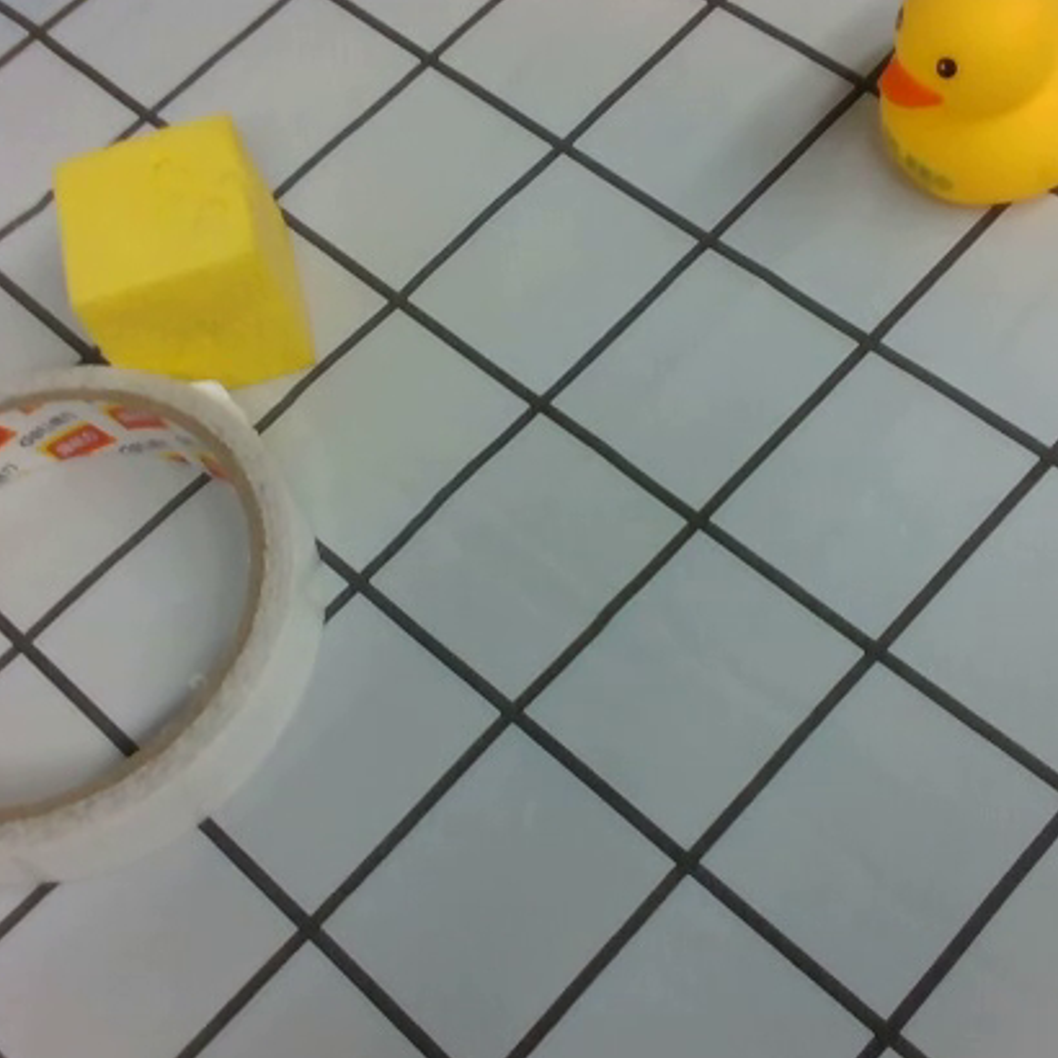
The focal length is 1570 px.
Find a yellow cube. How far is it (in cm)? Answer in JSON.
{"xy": [179, 251], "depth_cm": 27.2}
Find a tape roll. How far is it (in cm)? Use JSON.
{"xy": [39, 618], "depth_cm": 28.2}
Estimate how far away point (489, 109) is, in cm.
32.4
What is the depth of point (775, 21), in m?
0.324
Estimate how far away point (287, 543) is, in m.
0.268
